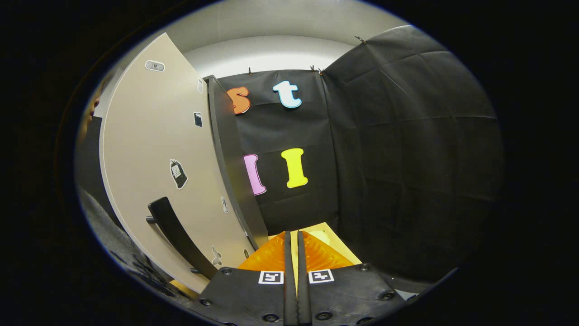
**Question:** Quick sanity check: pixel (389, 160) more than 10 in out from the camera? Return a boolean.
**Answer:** true

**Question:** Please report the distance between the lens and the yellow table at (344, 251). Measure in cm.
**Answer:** about 54.4 cm

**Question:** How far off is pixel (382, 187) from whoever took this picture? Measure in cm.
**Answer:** about 72.8 cm

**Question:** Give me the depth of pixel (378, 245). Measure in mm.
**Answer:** about 742 mm

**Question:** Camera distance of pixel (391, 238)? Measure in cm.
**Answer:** about 64.3 cm

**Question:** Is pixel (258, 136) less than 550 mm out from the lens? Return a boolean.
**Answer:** false

